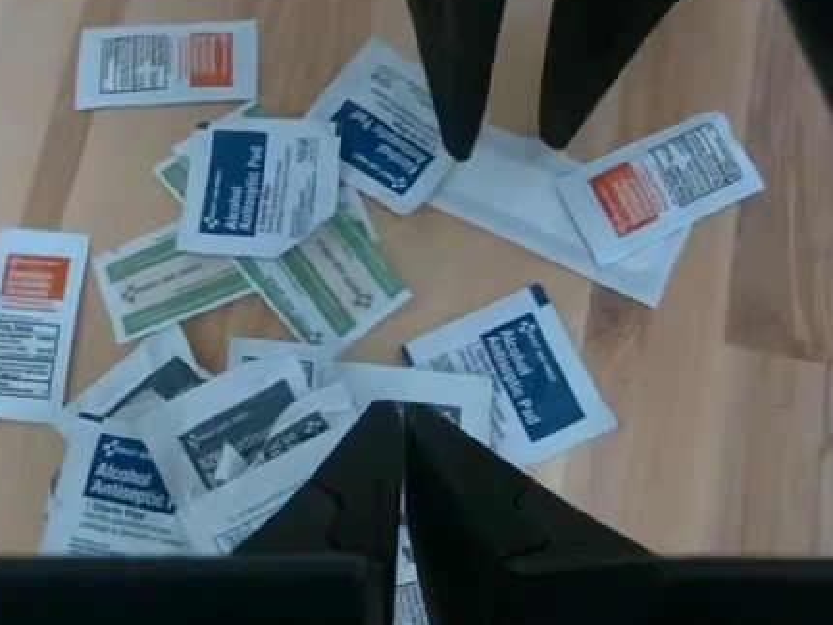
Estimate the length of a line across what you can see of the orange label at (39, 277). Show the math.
Physical size ≈ 2.1 cm
Opposite edges: (4, 275), (65, 279)
Apparent size = √((65 − 4)² + (279 − 275)²) = 61 px
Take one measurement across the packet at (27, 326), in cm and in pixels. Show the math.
Physical size ≈ 6.2 cm
Opposite edges: (13, 420), (43, 232)
Apparent size = √((43 − 13)² + (420 − 232)²) = 190 px
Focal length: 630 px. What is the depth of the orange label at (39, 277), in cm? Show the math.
Distance = focal length × physical size / apparent size = 630 × 2.1 / 61 = 21.7 cm
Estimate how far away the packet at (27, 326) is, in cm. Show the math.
Distance = focal length × physical size / apparent size = 630 × 6.2 / 190 = 20.6 cm
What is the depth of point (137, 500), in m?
0.18
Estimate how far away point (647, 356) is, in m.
0.20
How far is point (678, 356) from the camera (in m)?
0.20
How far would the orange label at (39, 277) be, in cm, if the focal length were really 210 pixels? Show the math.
Distance = focal length × physical size / apparent size = 210 × 2.1 / 61 = 7.2 cm
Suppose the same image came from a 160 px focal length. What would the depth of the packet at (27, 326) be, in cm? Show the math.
Distance = focal length × physical size / apparent size = 160 × 6.2 / 190 = 5.2 cm
